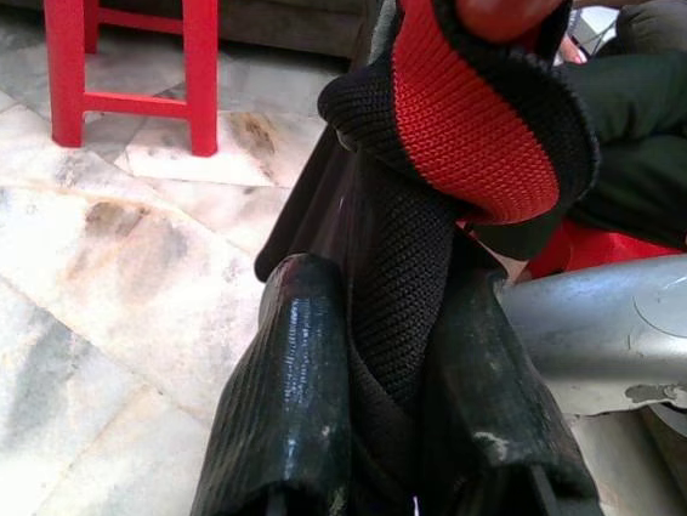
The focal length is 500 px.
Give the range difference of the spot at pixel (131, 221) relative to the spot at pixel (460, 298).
Around 88.6 cm
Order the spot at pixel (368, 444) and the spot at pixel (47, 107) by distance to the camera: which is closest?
The spot at pixel (368, 444)
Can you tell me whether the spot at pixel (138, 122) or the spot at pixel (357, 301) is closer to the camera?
The spot at pixel (357, 301)
